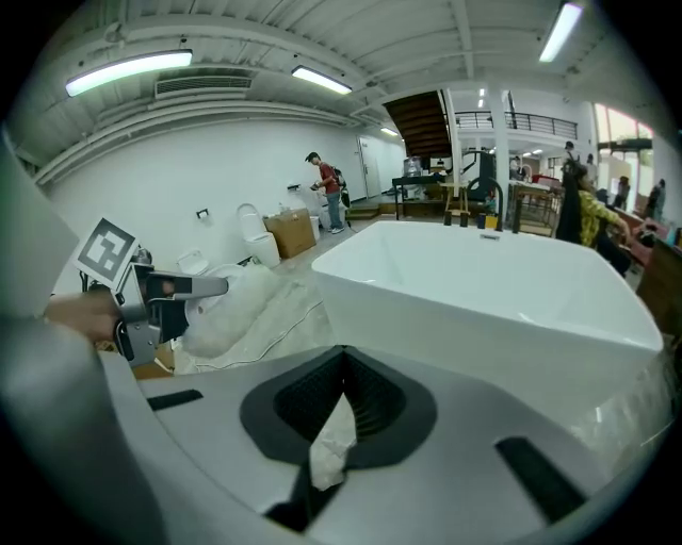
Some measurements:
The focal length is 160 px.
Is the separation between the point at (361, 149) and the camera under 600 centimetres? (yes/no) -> Yes
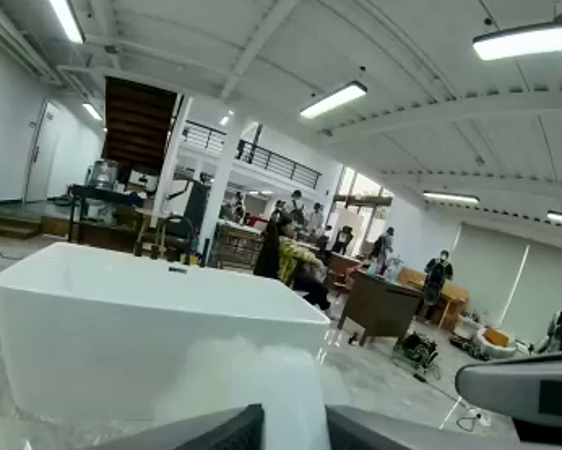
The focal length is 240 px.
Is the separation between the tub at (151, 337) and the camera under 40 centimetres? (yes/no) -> No
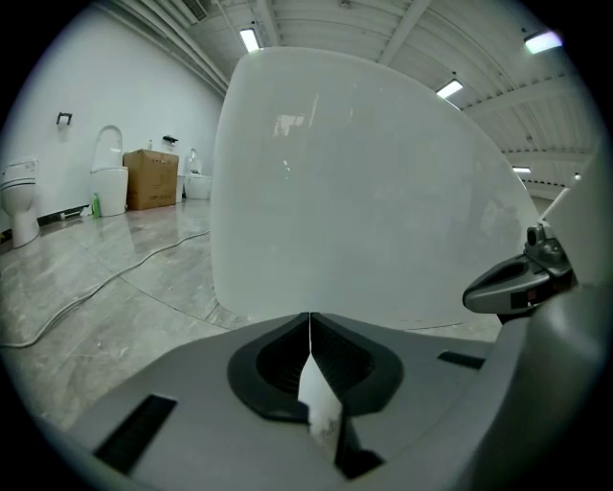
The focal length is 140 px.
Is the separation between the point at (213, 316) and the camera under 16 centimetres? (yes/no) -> No
